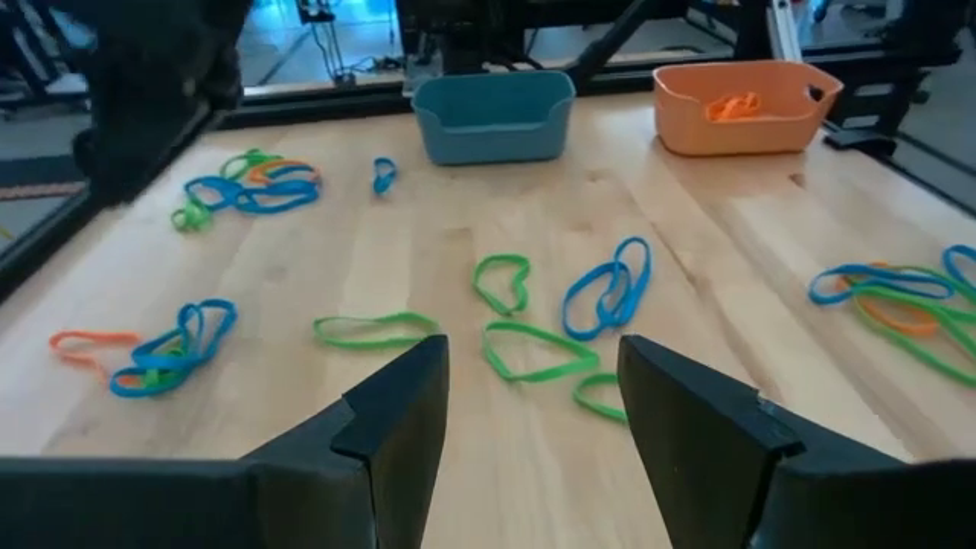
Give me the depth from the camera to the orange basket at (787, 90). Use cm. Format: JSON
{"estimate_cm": 49.8}

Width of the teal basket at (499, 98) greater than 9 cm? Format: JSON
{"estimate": true}

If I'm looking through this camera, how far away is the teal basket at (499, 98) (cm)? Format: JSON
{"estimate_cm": 52.9}

